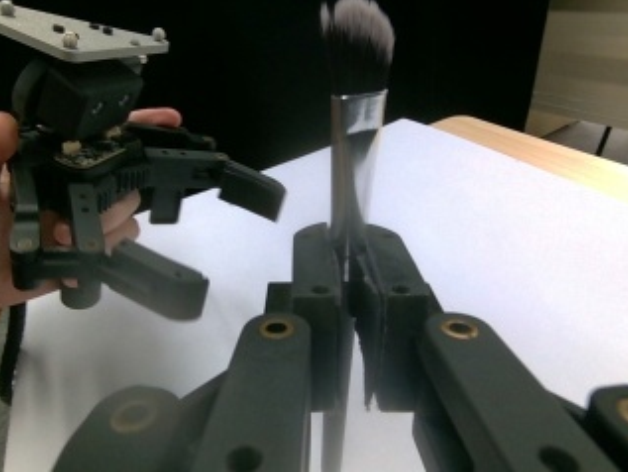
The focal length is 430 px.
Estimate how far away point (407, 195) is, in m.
0.436
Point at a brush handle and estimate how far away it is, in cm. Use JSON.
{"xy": [357, 110], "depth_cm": 8.3}
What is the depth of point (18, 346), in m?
0.338
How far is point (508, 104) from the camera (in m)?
1.193
